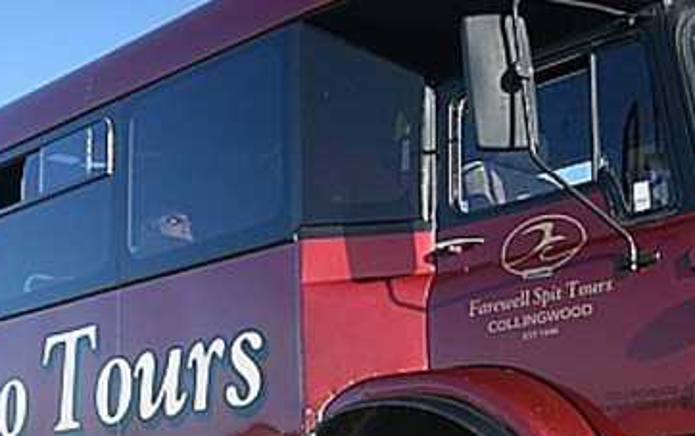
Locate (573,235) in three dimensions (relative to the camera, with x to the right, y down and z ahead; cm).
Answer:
(79, 6, 444)

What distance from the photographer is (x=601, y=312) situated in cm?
427

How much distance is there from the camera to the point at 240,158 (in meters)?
5.58

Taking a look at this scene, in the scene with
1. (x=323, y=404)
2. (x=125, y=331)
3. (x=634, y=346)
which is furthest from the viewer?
(x=125, y=331)

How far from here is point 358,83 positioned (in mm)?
5320

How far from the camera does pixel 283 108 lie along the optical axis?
538 centimetres

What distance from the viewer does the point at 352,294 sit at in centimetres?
503

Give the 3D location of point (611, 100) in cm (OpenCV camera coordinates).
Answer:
(94, -41, 452)

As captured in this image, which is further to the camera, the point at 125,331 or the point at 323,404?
the point at 125,331

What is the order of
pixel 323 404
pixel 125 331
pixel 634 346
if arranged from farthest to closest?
pixel 125 331
pixel 323 404
pixel 634 346

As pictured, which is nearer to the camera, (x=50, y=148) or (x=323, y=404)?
(x=323, y=404)

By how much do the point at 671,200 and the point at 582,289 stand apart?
0.43 metres

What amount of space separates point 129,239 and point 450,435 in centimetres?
209

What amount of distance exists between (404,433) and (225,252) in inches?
46.8

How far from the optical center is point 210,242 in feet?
18.4

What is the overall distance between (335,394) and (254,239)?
0.82m

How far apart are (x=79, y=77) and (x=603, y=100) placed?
336 cm

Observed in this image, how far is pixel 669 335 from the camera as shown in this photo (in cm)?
405

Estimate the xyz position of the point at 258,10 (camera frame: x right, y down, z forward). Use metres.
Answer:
(-0.39, -0.90, 5.67)

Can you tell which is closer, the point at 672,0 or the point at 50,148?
the point at 672,0

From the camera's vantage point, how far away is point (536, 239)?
4572mm

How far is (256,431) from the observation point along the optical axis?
519cm

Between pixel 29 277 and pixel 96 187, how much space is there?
75 centimetres
